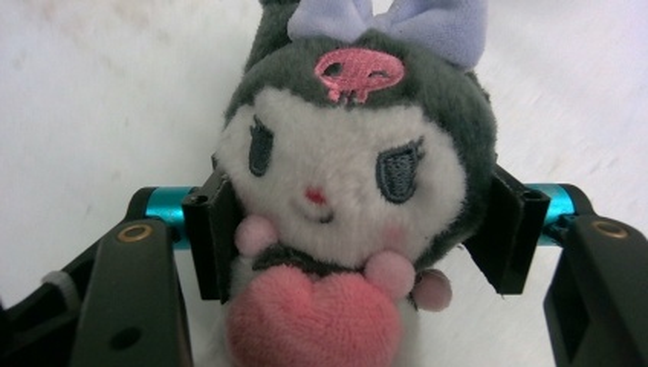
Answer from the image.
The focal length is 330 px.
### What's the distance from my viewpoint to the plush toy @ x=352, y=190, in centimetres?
7.2 cm

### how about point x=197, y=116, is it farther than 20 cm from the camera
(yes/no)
no

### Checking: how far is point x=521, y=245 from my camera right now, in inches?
3.1 in

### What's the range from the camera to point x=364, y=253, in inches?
3.0 in

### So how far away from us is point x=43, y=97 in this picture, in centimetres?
12.3 cm

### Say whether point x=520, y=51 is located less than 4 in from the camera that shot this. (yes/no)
no

